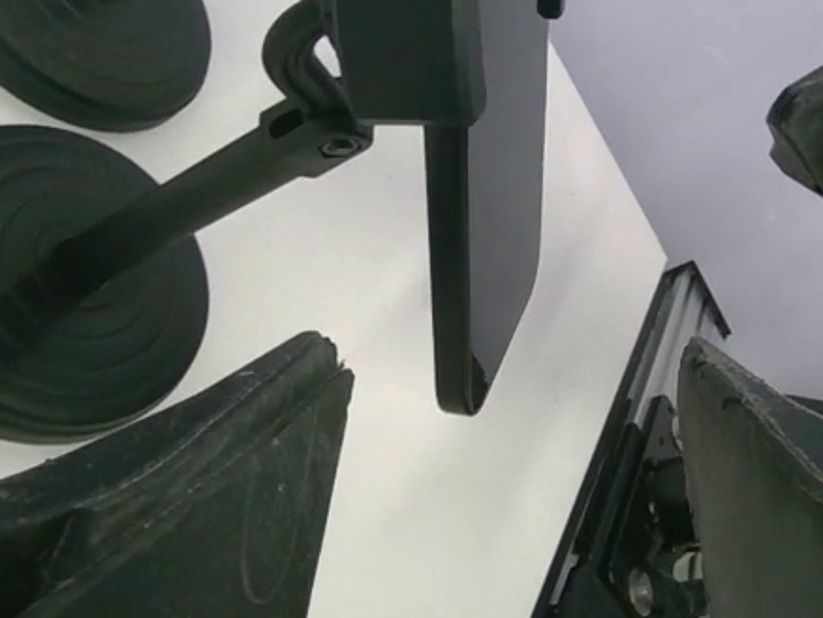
Counting only the direction the gripper points, the round-based stand at x=98, y=57 is ahead of the jaw tips by 0.17 meters.
The side of the gripper that the round-based stand at x=98, y=57 is on is the left.
